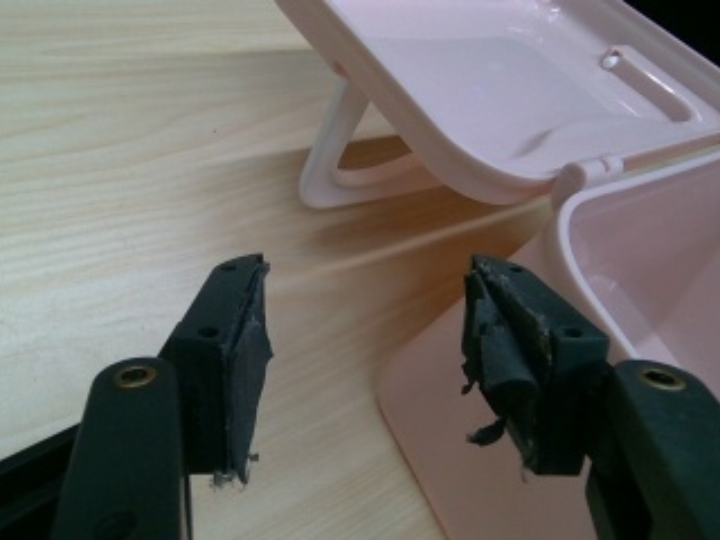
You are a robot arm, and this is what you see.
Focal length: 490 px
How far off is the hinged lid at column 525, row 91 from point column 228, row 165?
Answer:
about 15.8 cm
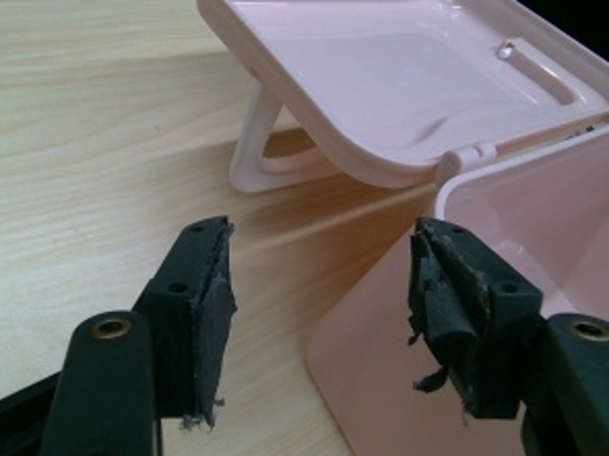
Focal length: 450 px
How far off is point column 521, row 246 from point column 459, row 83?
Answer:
about 13.4 cm
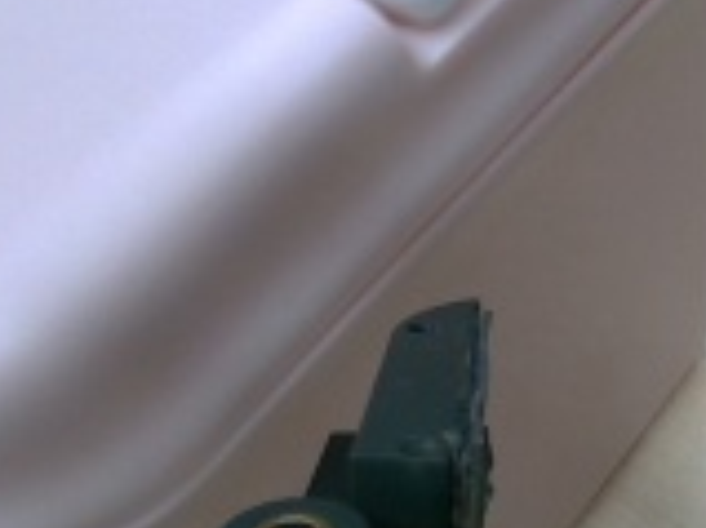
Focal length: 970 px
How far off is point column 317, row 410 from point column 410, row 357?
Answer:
about 1.7 cm
